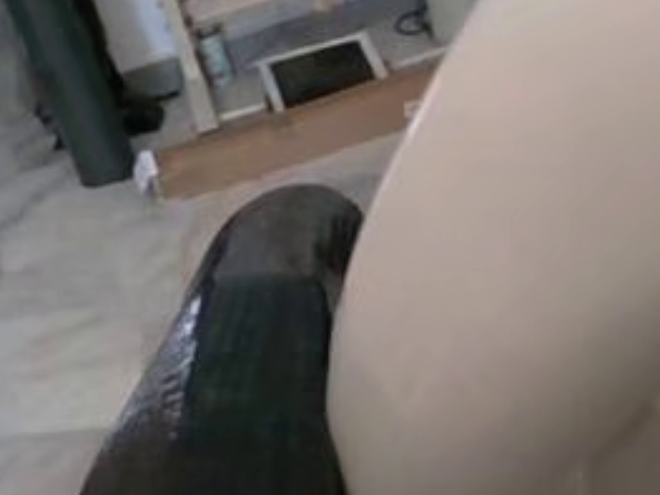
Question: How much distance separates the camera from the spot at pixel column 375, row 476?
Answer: roughly 2.5 inches

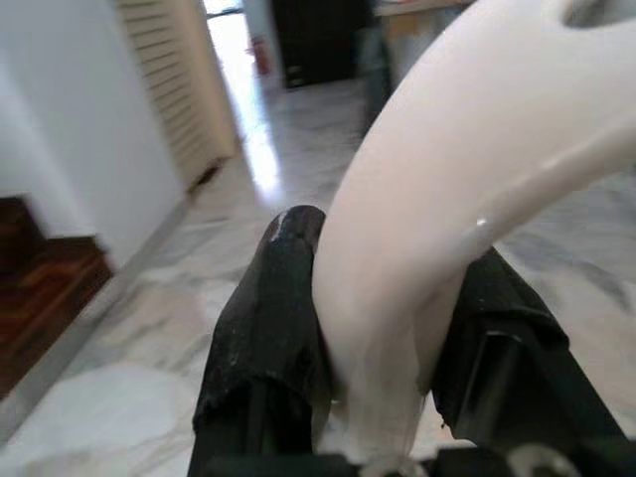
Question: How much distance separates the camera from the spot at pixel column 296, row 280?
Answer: roughly 2.5 inches

